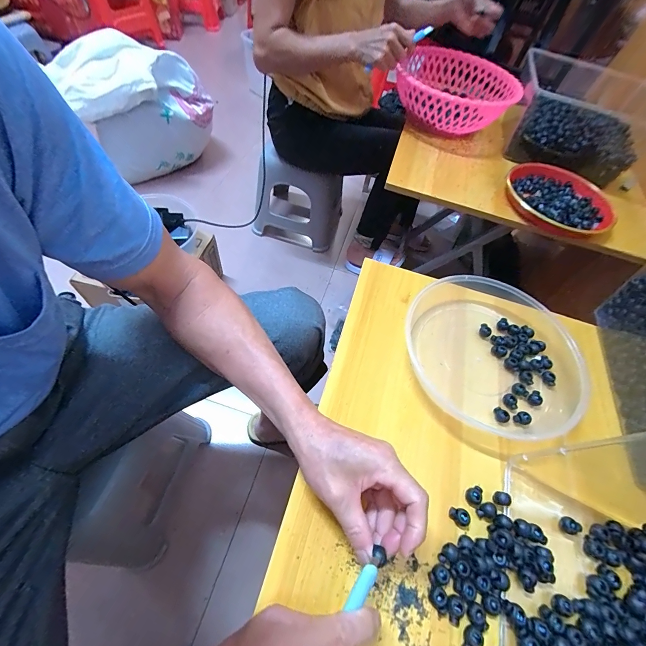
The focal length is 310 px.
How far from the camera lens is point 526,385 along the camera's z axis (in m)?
0.41

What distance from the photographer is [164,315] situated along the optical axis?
1.192ft

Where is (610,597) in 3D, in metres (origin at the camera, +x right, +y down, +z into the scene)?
(0.267, 0.254, 0.290)

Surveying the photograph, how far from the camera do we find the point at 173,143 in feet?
4.09

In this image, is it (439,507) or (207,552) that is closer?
(439,507)

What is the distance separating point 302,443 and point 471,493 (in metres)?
0.19

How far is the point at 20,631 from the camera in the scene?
0.923 ft

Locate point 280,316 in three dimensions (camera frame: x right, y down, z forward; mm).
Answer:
(-56, -9, 407)

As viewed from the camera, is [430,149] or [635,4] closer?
[430,149]

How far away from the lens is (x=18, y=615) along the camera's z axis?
0.948 feet

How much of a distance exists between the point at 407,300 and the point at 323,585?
35.6 centimetres

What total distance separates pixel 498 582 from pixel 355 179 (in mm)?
1515

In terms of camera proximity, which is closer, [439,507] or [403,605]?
[403,605]

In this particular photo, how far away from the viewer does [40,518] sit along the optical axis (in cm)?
33.8

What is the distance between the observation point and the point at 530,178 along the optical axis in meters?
0.71

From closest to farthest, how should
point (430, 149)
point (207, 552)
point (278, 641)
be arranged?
point (278, 641) → point (207, 552) → point (430, 149)

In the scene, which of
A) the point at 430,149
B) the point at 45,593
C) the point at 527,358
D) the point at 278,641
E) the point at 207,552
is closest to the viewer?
the point at 278,641

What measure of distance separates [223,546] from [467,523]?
23.20 inches

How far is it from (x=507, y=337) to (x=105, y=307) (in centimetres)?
58.2

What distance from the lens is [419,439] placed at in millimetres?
361

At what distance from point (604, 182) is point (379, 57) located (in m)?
0.62

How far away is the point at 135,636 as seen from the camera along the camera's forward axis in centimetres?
55.8

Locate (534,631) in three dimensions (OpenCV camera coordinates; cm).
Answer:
(18.2, 26.5, 26.9)
